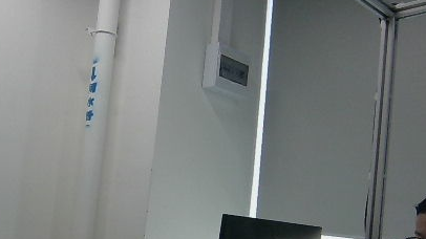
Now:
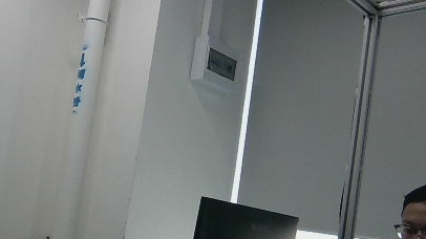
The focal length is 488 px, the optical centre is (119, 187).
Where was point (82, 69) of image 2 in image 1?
[93, 83]
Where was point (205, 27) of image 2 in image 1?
[215, 35]
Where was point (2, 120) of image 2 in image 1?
[16, 137]
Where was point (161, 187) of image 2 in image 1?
[177, 197]
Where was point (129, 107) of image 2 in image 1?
[142, 119]
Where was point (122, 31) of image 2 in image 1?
[131, 43]
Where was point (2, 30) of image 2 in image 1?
[13, 49]
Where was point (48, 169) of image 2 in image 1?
[64, 184]
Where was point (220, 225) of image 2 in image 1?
out of view
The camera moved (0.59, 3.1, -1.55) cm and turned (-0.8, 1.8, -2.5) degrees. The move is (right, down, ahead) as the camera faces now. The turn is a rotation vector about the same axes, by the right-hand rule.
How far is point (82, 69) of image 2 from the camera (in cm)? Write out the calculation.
Same point in image 1: (93, 83)
Lens distortion: small
Without the rotation = (93, 83) rotated by (0.8, -1.8, 2.5) degrees = (82, 74)
Shift in y = 74 - 69 = 5 px, too small to triangulate
Depth ≈ 277.2 cm
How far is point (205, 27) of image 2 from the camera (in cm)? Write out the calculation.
Same point in image 1: (215, 35)
Lens distortion: small
Without the rotation = (215, 35) rotated by (0.8, -1.8, 2.5) degrees = (206, 32)
Shift in y = 32 - 27 = 5 px, too small to triangulate
Depth ≈ 277.0 cm
